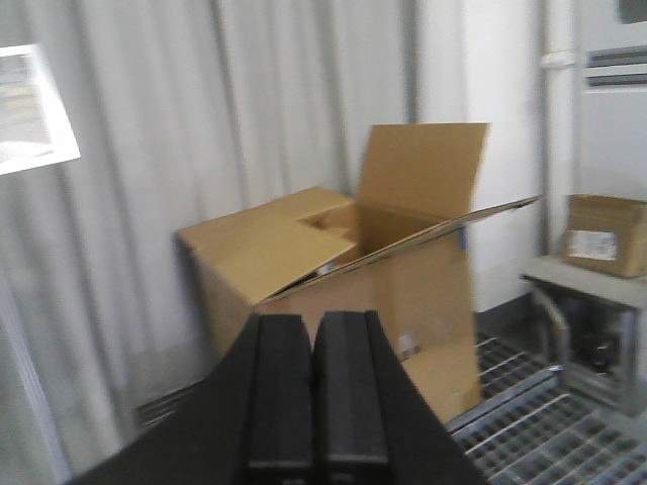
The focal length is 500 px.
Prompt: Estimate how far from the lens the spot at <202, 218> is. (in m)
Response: Around 1.410 metres.

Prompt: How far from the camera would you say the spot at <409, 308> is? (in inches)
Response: I'd say 37.9 inches.

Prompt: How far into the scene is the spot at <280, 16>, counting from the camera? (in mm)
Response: 1371 millimetres.

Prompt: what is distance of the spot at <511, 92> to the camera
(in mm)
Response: I'd say 1570 millimetres.

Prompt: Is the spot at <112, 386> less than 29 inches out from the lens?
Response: no

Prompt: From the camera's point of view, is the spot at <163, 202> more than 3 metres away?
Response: no

